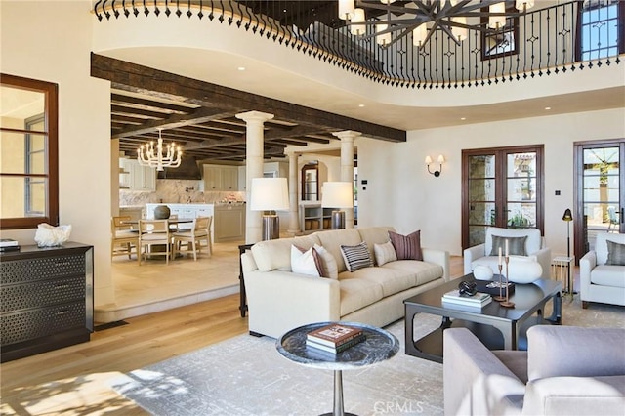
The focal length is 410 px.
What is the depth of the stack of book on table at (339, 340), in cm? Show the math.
Edges: (311, 346), (360, 328)
Actual size ≈ 27.3 cm
Apparent size = sqrt((360 - 311)^2 + (346 - 328)^2) = 52 px
Distance from the camera = focal length * actual size / apparent size = 410 * 27.3 / 52 = 215.2 cm
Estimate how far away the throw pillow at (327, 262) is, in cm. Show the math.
Edges: (320, 245), (334, 279)
Actual size ≈ 33.8 cm
Apparent size = sqrt((334 - 320)^2 + (279 - 245)^2) = 37 px
Distance from the camera = focal length * actual size / apparent size = 410 * 33.8 / 37 = 374.5 cm
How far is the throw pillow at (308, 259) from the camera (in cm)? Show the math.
Edges: (312, 247), (312, 276)
Actual size ≈ 25.5 cm
Apparent size = 276 - 247 = 29 px
Distance from the camera = focal length * actual size / apparent size = 410 * 25.5 / 29 = 360.5 cm
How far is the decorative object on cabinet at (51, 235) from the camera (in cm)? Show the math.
Edges: (35, 234), (69, 236)
Actual size ≈ 29.6 cm
Apparent size = sqrt((69 - 35)^2 + (236 - 234)^2) = 34 px
Distance from the camera = focal length * actual size / apparent size = 410 * 29.6 / 34 = 356.9 cm
